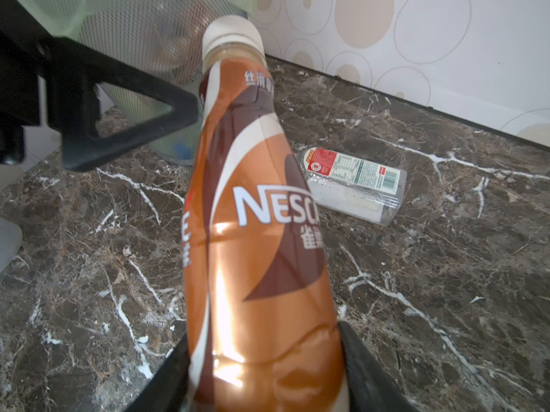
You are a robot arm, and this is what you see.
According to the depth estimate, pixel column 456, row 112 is 429 millimeters from the camera.
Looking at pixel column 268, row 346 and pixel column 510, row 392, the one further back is pixel column 510, row 392.
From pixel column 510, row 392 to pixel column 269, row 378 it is 312 millimeters.
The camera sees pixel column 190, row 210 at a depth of 76 millimeters.
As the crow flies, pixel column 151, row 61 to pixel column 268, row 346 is 303 millimeters.
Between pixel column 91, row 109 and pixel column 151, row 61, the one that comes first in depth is pixel column 91, row 109.
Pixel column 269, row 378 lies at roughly 61 millimeters from the camera.
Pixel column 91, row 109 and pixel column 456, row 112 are 540 millimeters apart.
